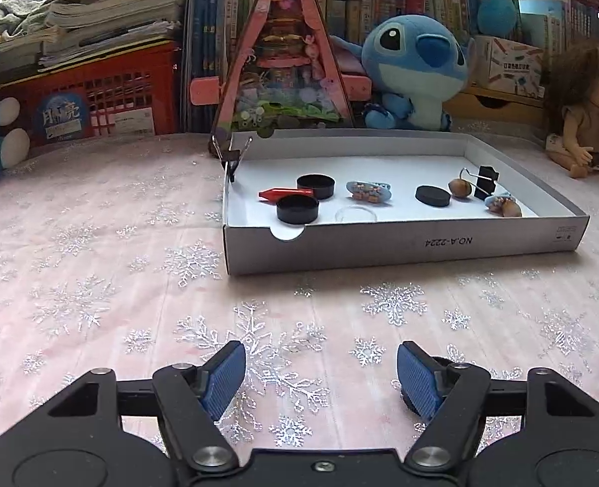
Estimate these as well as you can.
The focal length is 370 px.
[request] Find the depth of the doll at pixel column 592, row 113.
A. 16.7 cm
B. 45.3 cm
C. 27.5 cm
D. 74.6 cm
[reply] B.
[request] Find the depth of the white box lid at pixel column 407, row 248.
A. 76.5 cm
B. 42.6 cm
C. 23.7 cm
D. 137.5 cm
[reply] C.
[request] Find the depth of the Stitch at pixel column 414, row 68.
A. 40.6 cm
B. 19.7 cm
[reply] A.
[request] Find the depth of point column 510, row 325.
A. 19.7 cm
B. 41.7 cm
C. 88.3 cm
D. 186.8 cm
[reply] A.
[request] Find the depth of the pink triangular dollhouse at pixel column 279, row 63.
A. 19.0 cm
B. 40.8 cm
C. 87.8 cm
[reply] B.
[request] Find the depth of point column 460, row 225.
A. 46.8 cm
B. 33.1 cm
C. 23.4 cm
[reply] C.
